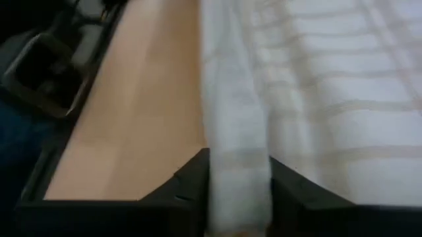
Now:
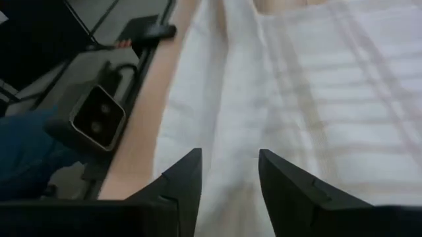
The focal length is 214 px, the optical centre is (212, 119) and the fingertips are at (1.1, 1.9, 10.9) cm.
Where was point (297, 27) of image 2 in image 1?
out of view
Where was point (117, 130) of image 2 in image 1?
[79, 91]
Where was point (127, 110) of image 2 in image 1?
[93, 71]
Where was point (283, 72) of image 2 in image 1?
[271, 23]
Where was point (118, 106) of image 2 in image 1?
[73, 67]
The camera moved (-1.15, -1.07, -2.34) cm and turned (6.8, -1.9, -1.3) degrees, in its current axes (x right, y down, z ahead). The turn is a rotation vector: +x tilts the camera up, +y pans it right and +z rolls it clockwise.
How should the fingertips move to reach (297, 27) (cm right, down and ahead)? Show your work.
In image 1: out of view, so can't triangulate
Depth by eye ≈ 22.6 cm
Right of the camera ≈ 9.1 cm
Down from the camera ≈ -9.9 cm
Offset = (right, down, depth) − fingertips = (9.1, -9.9, 22.6) − (1.1, 1.9, 10.9) = (8.0, -11.8, 11.7) cm
Between the fingers? no
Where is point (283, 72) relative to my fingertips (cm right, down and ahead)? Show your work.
In image 1: (271, 23)
Lens distortion: small
Without the rotation = (271, 23) rotated by (-6.8, 1.9, 1.3) degrees = (278, 53)
Disparity in y = 53 − 72 = -19 px
Pixels from centre = 53 − 119 = -66 px
Depth = (focal length × move down − pixels from centre × move ahead) ÷ disparity = (214 × (-1.07) − (-66) × (-2.34)) ÷ (-19) = (-228.98 − 154.44) ÷ (-19) = -383.42 ÷ (-19) = 20.2 cm
Right of the camera = (x − centre x) × depth ÷ focal length = (283 − 212) × 20.2 ÷ 214 = 6.7 cm
Down from the camera = (y − centre y) × depth ÷ focal length = (72 − 119) × 20.2 ÷ 214 = -4.4 cm
Offset = (right, down, depth) − fingertips = (6.7, -4.4, 20.2) − (1.1, 1.9, 10.9) = (5.6, -6.3, 9.3) cm
Between the fingers? no
